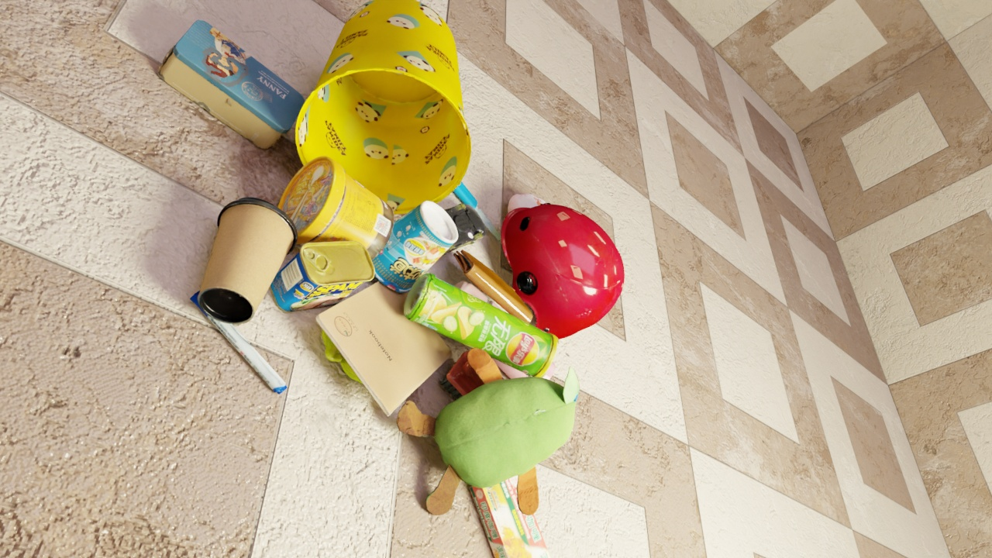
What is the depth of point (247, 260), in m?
0.76
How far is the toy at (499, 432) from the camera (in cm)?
92.5
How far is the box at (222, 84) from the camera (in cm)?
94.6
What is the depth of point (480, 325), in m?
0.96
